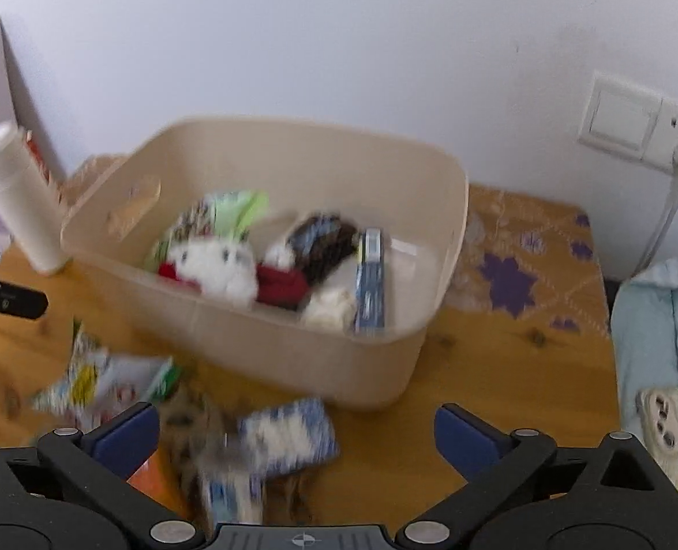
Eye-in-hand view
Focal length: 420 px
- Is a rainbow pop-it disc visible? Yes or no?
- No
- Give a pixel on a blue-white packet, and its distance along the optical axis in centimetres.
- column 285, row 435, 27.1 centimeters
